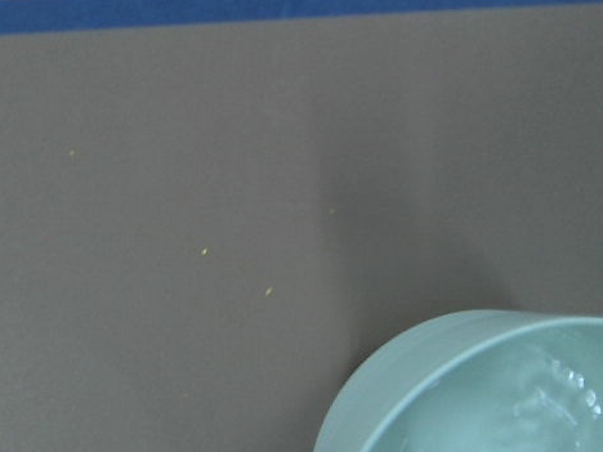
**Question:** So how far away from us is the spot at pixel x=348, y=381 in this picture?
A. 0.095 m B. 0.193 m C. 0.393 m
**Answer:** B.

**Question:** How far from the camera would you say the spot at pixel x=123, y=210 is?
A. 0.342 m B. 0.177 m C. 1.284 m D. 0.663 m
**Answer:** B.

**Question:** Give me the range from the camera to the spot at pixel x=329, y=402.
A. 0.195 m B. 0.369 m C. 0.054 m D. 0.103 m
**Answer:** A.

